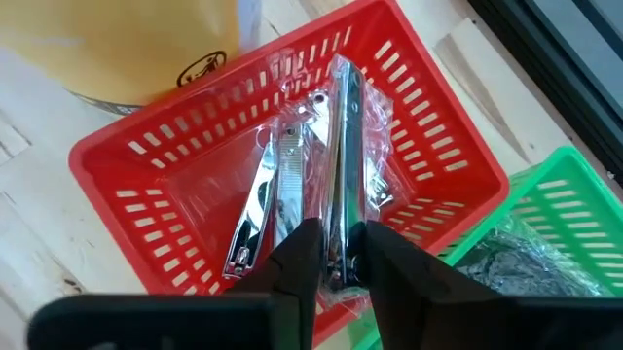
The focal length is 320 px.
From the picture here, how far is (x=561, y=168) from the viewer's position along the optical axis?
16.0 centimetres

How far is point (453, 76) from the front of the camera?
0.21 metres

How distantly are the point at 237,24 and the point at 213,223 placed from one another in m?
0.10

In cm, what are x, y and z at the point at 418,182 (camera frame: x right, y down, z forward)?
(6.4, 0.3, 19.0)

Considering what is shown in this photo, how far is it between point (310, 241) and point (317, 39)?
0.10 m

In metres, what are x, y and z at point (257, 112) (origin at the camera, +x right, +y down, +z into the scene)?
(-0.030, -0.036, 0.173)

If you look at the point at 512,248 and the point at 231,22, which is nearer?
the point at 231,22

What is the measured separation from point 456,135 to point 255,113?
0.342 feet

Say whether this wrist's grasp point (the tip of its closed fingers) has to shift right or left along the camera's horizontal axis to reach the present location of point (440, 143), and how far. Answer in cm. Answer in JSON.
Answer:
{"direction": "right", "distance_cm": 5.6}

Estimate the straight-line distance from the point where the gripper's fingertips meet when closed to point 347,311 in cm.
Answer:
4.0

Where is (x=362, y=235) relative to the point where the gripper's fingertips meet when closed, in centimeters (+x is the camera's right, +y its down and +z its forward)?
(0.5, 0.0, -1.1)

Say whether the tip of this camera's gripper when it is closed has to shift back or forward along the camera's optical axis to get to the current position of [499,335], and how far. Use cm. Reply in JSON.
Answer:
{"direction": "back", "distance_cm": 7.0}

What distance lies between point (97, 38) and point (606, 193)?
0.22 metres

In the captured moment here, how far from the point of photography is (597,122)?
8.37 inches

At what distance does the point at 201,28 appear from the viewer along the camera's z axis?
0.339ft

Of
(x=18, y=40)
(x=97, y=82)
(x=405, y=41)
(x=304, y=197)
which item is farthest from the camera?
(x=304, y=197)

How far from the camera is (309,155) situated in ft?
0.58

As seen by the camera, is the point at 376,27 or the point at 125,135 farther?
the point at 376,27

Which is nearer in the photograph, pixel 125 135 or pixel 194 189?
pixel 125 135

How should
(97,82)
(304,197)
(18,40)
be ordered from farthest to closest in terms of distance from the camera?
(304,197) → (97,82) → (18,40)

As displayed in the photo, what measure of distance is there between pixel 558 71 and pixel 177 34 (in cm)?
23.8

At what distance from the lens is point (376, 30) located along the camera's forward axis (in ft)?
0.52

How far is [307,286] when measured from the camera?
6.6 cm

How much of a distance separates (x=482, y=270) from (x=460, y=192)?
0.04 metres

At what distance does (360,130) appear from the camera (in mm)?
114

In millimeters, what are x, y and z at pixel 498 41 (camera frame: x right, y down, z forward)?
(134, -97, 224)

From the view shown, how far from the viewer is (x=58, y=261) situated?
0.526ft
